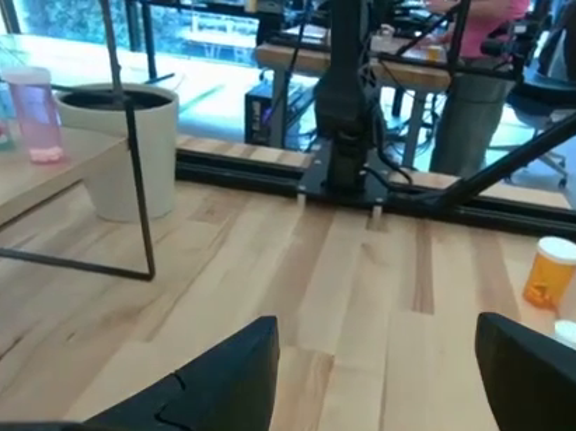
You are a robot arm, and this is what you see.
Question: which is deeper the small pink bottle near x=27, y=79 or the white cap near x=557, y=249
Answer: white cap

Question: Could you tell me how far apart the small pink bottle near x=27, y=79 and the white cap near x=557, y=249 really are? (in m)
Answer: 0.474

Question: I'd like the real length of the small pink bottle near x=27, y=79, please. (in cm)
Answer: 6.2

